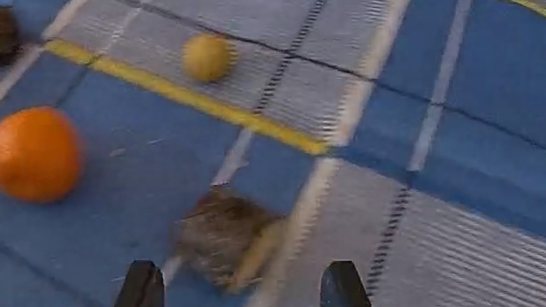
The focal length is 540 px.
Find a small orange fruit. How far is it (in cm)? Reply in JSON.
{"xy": [34, 149], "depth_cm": 20.8}
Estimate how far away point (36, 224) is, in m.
0.222
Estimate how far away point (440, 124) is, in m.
0.246
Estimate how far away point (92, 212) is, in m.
0.226
